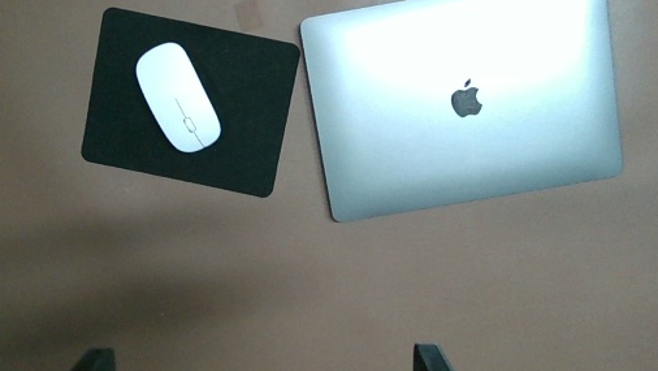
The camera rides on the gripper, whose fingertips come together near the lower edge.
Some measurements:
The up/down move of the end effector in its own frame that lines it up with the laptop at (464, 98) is 4.0 inches up.
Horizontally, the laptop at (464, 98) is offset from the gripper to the right.
